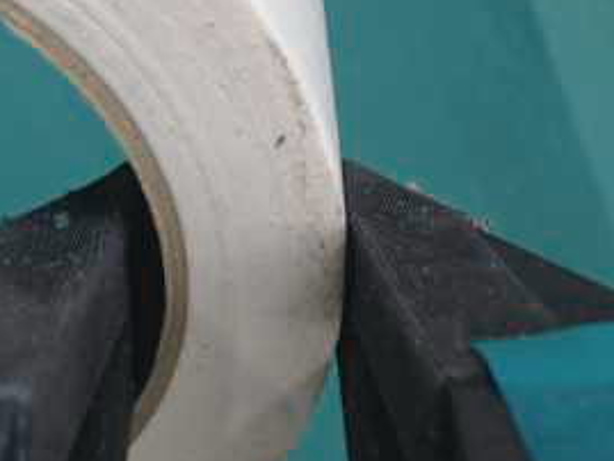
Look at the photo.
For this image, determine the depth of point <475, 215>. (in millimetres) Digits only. 339
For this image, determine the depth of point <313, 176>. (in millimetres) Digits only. 124
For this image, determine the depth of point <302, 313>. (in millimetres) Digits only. 133
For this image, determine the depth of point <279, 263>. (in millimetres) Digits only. 129
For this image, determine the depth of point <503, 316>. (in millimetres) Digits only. 104
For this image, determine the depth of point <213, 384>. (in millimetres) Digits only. 138
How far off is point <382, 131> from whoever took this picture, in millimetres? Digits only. 339
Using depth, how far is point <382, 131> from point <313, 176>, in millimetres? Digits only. 217
